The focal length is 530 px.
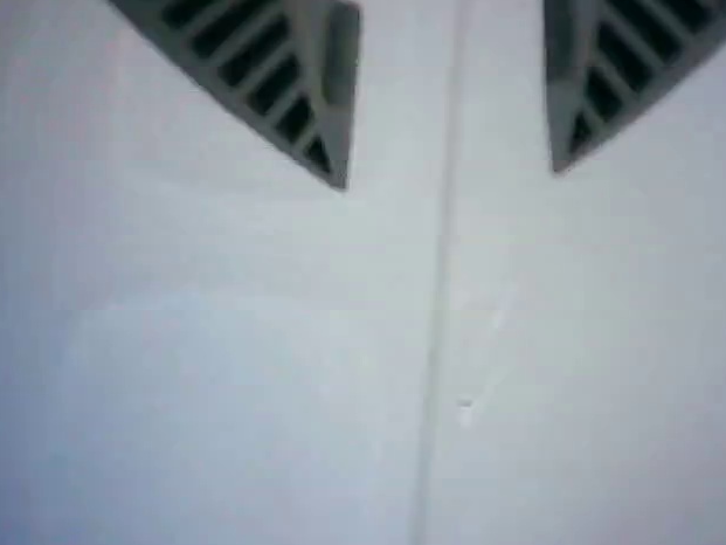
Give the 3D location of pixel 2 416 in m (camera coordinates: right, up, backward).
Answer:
(-0.154, -0.062, -0.226)

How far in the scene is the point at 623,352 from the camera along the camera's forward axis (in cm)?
20.9

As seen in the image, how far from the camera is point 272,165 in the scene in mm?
200

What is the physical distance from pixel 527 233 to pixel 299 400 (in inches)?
4.47

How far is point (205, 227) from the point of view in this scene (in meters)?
0.206

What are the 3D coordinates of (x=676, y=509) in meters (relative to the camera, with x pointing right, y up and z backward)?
(0.132, -0.100, -0.222)

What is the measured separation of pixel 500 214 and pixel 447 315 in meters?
0.044

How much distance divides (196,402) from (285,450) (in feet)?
0.139

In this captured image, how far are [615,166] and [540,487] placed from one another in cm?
13.3

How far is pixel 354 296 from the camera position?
0.209m

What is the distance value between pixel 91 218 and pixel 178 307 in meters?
0.047

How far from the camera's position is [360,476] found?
8.84 inches

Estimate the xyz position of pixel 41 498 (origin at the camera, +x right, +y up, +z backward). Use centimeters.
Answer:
(-14.1, -9.9, -23.3)

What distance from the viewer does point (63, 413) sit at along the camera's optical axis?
0.737 ft

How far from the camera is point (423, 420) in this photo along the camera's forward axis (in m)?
0.218

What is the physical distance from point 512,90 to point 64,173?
6.75 inches

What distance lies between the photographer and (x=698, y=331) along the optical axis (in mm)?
206

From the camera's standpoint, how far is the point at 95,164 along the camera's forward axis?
203mm
